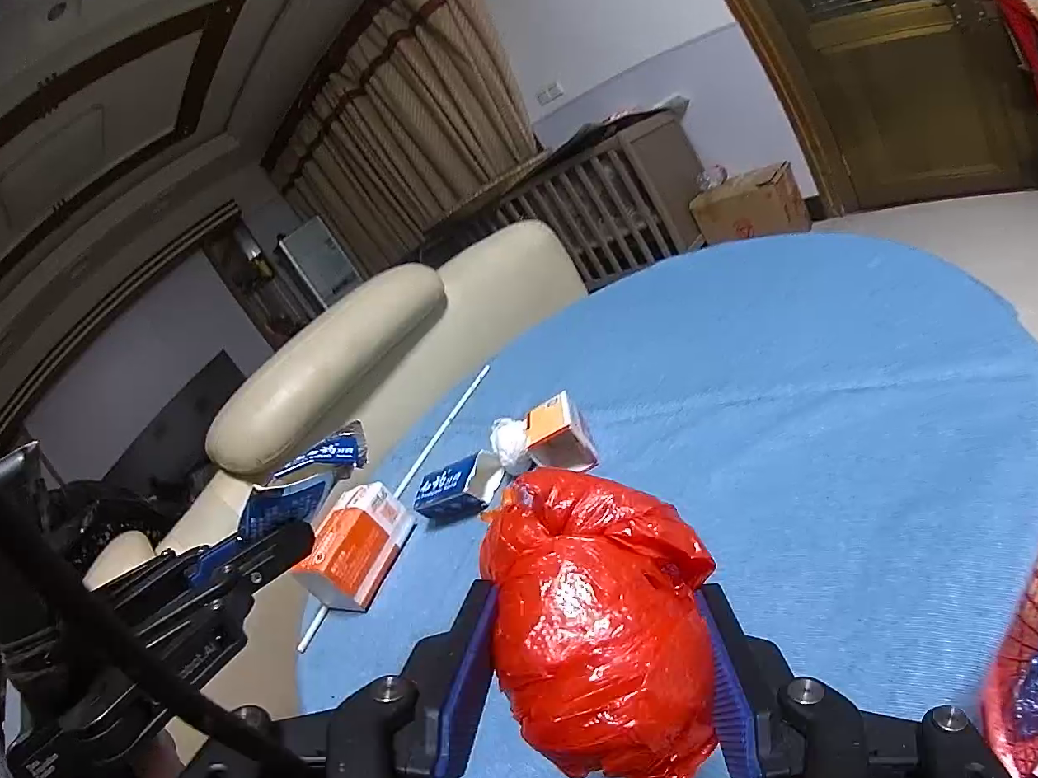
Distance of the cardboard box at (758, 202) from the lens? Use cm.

194.5 cm

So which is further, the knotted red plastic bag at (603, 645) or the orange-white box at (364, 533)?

The orange-white box

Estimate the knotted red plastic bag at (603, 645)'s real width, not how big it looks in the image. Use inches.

1.7 in

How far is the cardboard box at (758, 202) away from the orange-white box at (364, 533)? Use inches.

83.8 in

